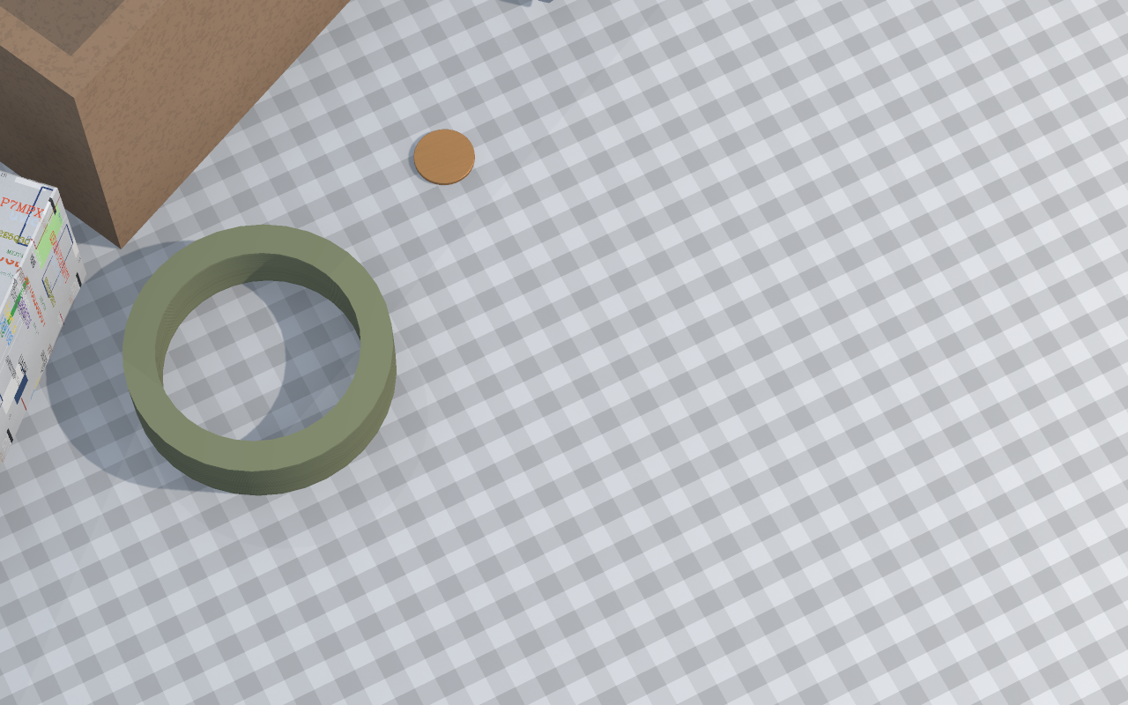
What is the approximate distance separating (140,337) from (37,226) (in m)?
0.062

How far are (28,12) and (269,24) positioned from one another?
0.111m

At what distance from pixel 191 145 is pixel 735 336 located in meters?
0.220

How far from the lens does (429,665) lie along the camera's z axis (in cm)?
112.8

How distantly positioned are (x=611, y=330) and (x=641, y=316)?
0.041 feet

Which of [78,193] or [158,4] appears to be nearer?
[158,4]

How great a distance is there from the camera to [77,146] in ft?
3.710

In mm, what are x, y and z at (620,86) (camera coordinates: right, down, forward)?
(22, -104, 1225)

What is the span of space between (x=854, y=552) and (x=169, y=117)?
300 millimetres

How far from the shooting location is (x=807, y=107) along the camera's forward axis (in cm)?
122.0

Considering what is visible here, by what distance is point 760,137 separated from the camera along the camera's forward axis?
121.5 cm

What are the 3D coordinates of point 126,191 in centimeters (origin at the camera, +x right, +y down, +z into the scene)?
(-16.3, -6.0, 117.0)

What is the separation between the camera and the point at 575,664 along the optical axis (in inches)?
44.42

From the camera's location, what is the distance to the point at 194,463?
114.0 cm

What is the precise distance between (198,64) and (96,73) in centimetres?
7.2

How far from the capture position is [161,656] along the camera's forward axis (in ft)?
3.709

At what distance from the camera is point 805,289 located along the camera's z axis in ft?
3.899

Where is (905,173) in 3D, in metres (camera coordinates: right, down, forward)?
(0.132, -0.069, 1.208)

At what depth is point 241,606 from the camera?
1.138m
